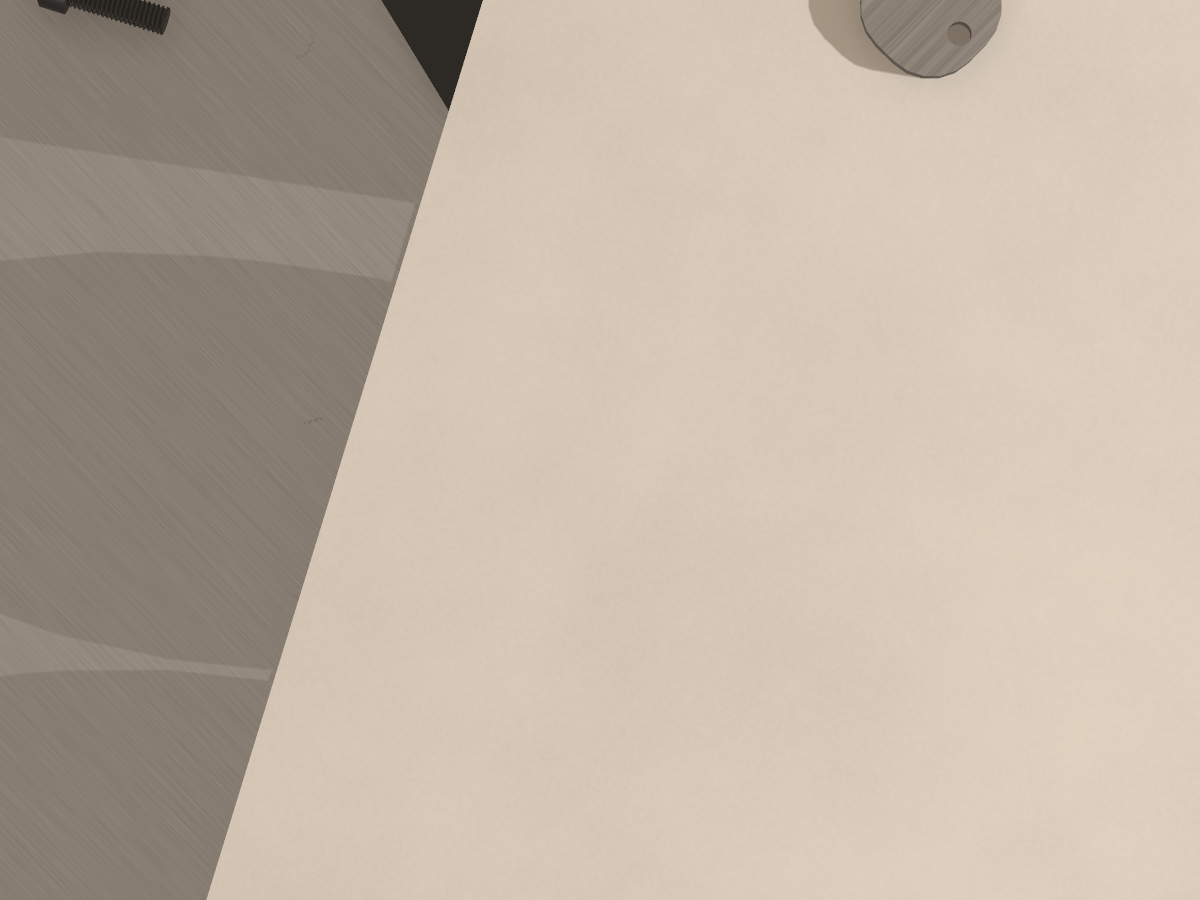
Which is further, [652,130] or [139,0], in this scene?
[139,0]

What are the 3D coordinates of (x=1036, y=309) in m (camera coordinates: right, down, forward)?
(0.071, -0.023, 0.774)

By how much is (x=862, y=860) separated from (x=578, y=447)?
8.1 cm

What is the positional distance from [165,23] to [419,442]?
0.198 metres

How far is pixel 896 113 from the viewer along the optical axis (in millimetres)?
776

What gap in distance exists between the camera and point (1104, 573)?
0.771 m

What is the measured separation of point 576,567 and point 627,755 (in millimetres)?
32

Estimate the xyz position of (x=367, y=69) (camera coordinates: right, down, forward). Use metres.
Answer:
(-0.047, -0.076, 0.947)

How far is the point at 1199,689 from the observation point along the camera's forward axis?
30.31 inches

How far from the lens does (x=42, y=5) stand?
941 millimetres

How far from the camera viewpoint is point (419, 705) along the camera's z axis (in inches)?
30.30

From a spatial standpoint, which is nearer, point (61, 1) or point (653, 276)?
point (653, 276)

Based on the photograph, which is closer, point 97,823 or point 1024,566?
point 1024,566

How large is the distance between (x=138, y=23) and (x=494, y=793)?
0.771 ft

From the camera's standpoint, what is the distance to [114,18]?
94.3 centimetres

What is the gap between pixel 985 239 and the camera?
0.774 meters

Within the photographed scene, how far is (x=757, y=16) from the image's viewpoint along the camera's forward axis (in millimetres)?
777

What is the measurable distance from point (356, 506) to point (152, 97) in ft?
0.651

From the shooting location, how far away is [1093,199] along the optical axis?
77.5 cm

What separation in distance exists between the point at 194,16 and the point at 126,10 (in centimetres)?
1.5

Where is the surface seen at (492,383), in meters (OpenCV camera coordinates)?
(-0.018, -0.011, 0.773)
